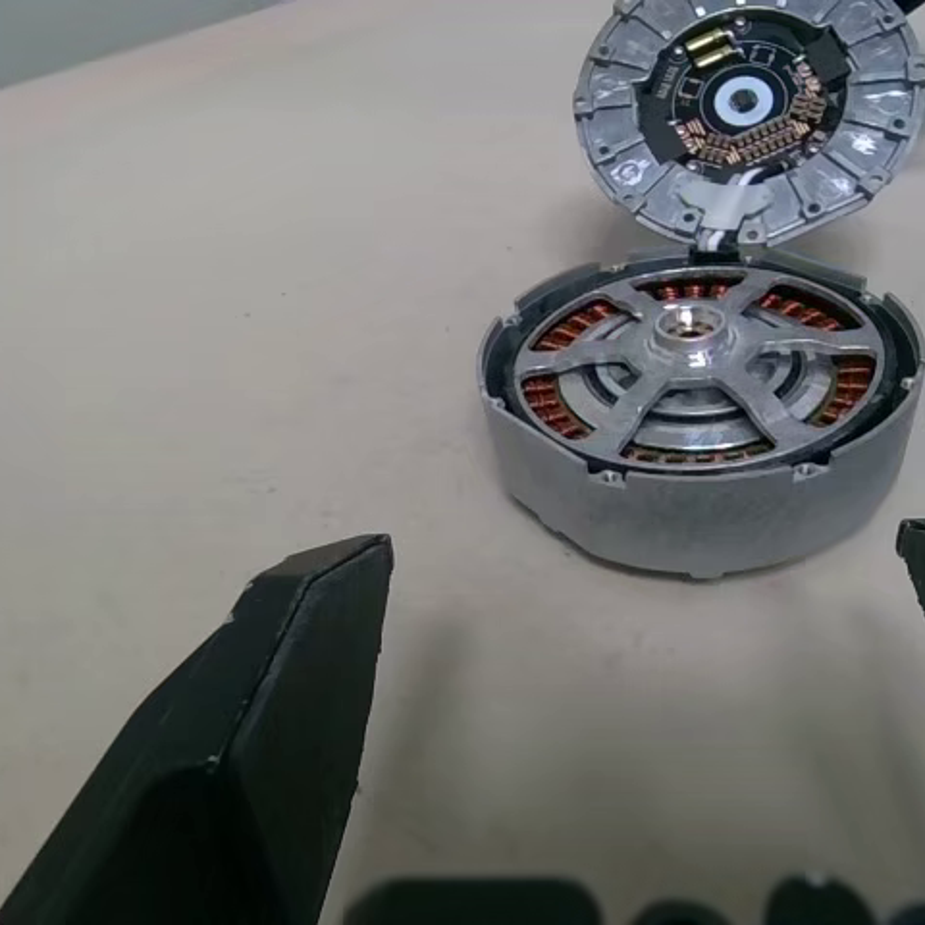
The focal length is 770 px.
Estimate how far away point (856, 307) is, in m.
0.164
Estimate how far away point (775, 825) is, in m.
0.113
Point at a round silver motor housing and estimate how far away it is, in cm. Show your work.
Pixel: (706, 511)
Edges: (488, 415), (914, 415)
Size in the image = 914 − 488 = 426 px
Physical size ≈ 8.0 cm
Distance = focal length × physical size ÷ size in the image = 770 × 8.0 ÷ 426 = 14.5 cm
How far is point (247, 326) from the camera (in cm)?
23.9
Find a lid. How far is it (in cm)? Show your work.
Pixel: (740, 124)
Edges: (577, 125), (920, 125)
Size in the image = 920 − 577 = 343 px
Physical size ≈ 8.4 cm
Distance = focal length × physical size ÷ size in the image = 770 × 8.4 ÷ 343 = 18.9 cm
